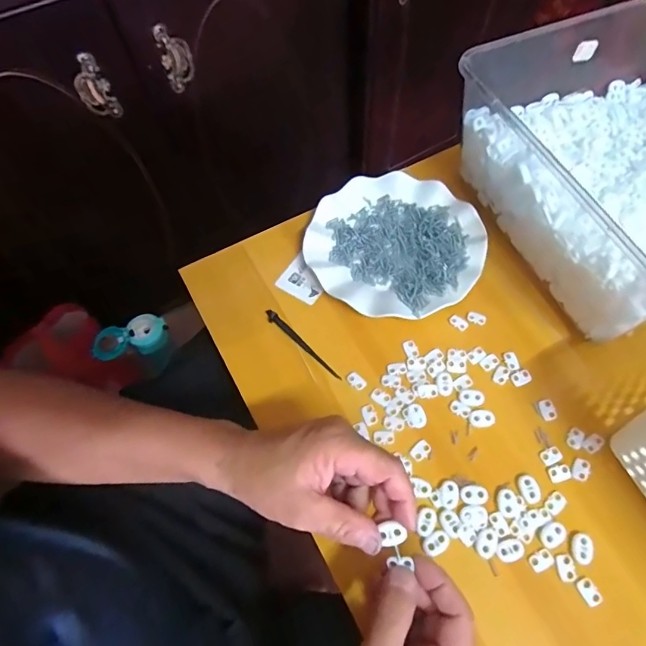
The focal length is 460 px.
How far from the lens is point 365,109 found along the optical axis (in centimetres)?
89.4

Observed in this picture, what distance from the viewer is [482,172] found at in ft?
1.606

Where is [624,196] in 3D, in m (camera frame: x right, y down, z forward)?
(0.298, -0.125, 0.443)

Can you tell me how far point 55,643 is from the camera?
0.270 meters

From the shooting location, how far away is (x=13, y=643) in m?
0.246

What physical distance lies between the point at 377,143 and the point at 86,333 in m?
0.684

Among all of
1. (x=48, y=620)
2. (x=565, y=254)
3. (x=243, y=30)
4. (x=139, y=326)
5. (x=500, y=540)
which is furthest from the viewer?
(x=139, y=326)

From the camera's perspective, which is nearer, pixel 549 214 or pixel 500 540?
pixel 500 540

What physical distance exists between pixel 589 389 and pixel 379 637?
0.289m

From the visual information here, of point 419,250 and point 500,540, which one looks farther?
point 419,250

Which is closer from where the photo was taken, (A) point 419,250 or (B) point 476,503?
(B) point 476,503

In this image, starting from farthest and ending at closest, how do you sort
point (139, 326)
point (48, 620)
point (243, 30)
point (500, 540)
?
point (139, 326) > point (243, 30) > point (500, 540) > point (48, 620)

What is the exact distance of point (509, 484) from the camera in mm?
382

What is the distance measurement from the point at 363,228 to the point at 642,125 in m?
0.341

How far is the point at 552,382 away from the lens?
42.4cm

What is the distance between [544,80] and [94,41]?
20.83 inches

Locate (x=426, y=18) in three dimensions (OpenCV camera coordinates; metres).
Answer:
(0.196, -0.576, 0.865)

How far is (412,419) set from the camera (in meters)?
0.410

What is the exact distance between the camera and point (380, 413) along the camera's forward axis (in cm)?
41.6

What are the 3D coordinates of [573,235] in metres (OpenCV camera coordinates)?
(0.227, -0.079, 0.407)

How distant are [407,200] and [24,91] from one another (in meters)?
0.475

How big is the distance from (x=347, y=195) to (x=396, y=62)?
46.3cm

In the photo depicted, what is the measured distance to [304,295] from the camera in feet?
1.584
